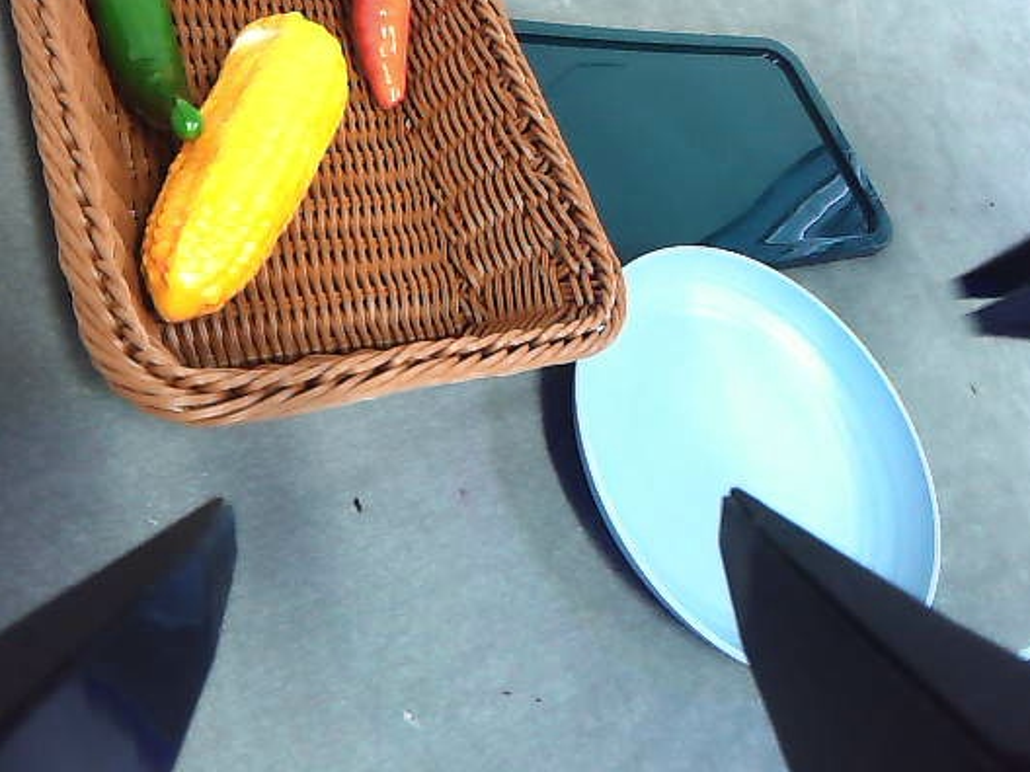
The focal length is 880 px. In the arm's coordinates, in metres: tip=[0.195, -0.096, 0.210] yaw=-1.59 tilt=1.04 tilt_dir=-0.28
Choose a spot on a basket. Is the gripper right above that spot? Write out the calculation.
Basket: at (428, 209)
Spot straight below the gripper: (225, 751)
Gap right in the picture ~ 0.048 m
Gap up in the picture ~ 0.217 m
Picture right, in the arm's axes = (cos(yaw), sin(yaw)) = (cos(-1.59), sin(-1.59)) = (-0.019, -1.000)
Picture up, in the arm's axes = (-sin(yaw), cos(yaw)) = (1.000, -0.019)
Move = gap right * picture right + gap up * picture up = 0.048 * (-0.019, -1.000) + 0.217 * (1.000, -0.019) = (0.216, -0.052) m
New position = tip + move = (0.195, -0.096) + (0.216, -0.052) = (0.411, -0.148) m
Length of the move = sqrt(0.216**2 + (-0.052)**2) = 0.222 m
Lined up (within 0.02 m)? 0.222 >= 0.02, so no
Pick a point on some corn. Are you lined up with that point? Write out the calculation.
Corn: at (248, 158)
Spot straight below the gripper: (225, 751)
Gap right in the picture ~ -0.034 m (measured in the arm's xy plane; from this camera angle, the point appears right of the landing spot)
Gap up in the picture ~ 0.169 m
Picture right, in the arm's axes = (cos(yaw), sin(yaw)) = (cos(-1.59), sin(-1.59)) = (-0.019, -1.000)
Picture up, in the arm's axes = (-sin(yaw), cos(yaw)) = (1.000, -0.019)
Move = gap right * picture right + gap up * picture up = -0.034 * (-0.019, -1.000) + 0.169 * (1.000, -0.019) = (0.170, 0.031) m
New position = tip + move = (0.195, -0.096) + (0.170, 0.031) = (0.365, -0.065) m
Length of the move = sqrt(0.170**2 + 0.031**2) = 0.173 m
Lined up (within 0.02 m)? 0.173 >= 0.02, so no
